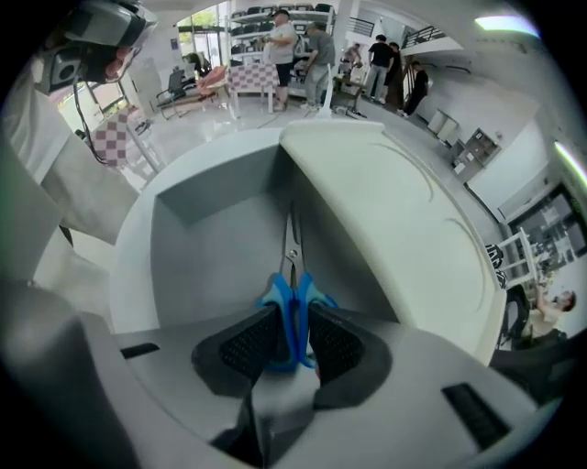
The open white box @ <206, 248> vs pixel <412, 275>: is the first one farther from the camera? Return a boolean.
true
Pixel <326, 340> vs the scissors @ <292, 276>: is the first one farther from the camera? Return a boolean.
false
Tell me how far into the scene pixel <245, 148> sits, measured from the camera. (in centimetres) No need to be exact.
About 21 centimetres from the camera.
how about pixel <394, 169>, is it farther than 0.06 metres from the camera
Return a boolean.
true
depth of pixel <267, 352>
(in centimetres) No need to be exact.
It's 8 centimetres away.
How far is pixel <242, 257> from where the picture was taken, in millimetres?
About 125 millimetres.
